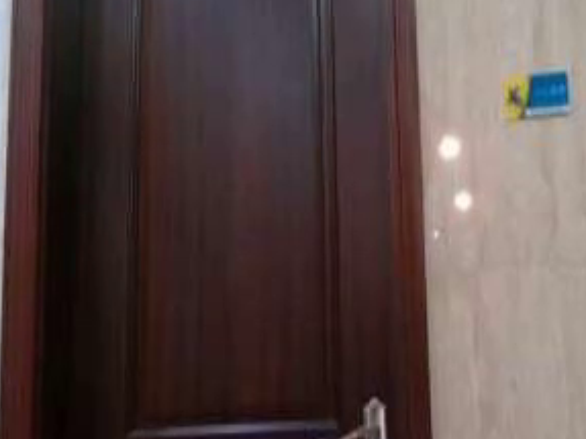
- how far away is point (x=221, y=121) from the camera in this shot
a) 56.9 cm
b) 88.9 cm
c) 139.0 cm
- c
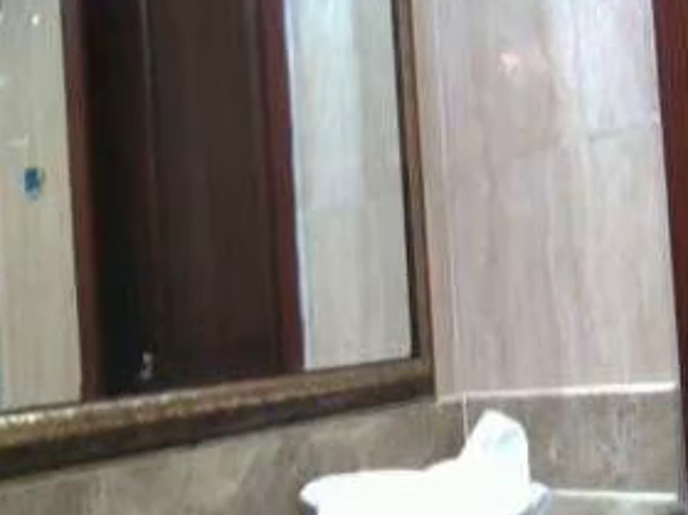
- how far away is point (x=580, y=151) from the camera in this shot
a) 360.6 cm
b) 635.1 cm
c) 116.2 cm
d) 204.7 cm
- c
